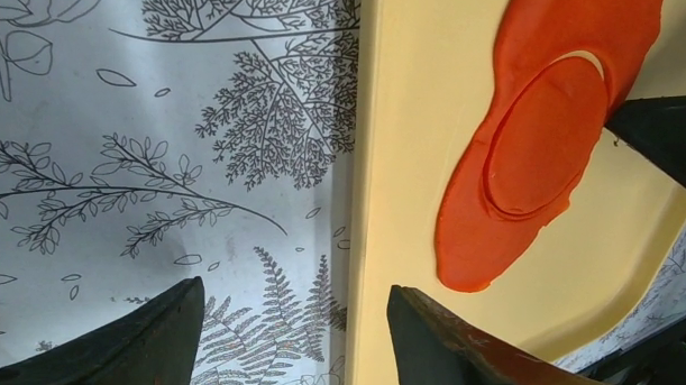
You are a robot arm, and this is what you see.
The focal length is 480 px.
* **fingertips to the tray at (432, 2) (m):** 0.095
